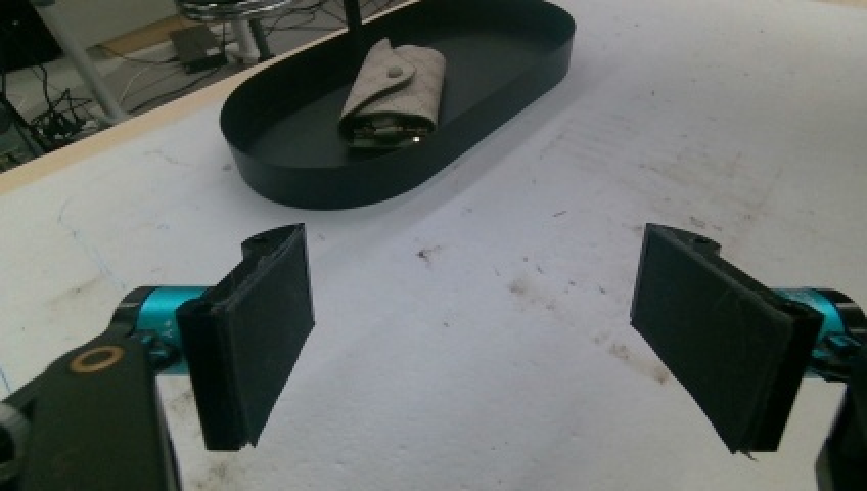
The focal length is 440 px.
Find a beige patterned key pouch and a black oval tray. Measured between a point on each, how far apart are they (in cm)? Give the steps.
Beige patterned key pouch: at (393, 103), depth ≈ 28.0 cm
Black oval tray: at (502, 37), depth ≈ 39.7 cm
Gap across the image ≈ 13.0 cm
Depth gap = 39.7 - 28.0 = 11.7 cm
Straight-line distance = √(gap across the image² + depth gap²) = √(13.0² + 11.7²) = 17.5 cm
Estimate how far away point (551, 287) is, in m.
0.21
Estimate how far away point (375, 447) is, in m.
0.16
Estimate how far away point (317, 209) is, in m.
0.25
